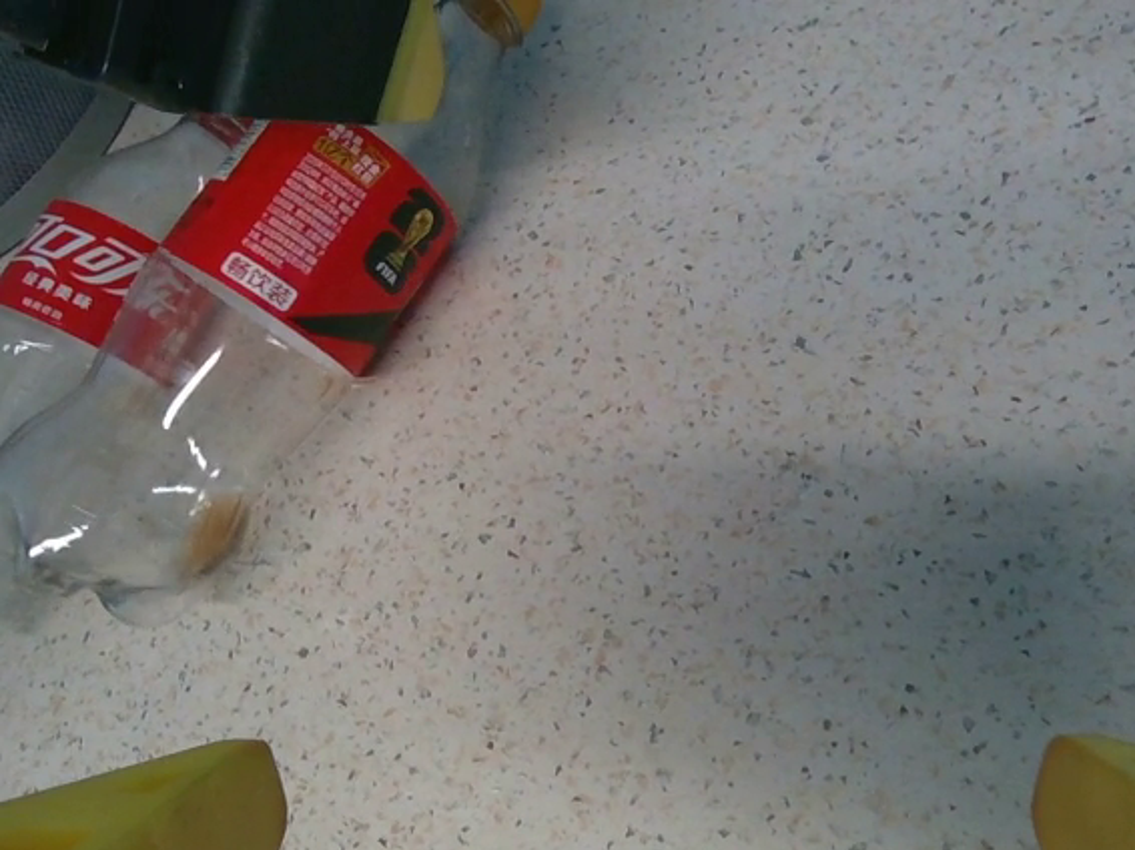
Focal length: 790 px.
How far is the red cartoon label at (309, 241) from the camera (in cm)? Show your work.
Actual size ≈ 6.3 cm
Edges: (264, 309), (377, 139)
Size in the image = √((377 − 264)² + (309 − 139)²) = 204 px
Distance = focal length × actual size ÷ size in the image = 790 × 6.3 ÷ 204 = 24.4 cm
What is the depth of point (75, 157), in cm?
41.1
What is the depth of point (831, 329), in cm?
22.4
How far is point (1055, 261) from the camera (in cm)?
20.8
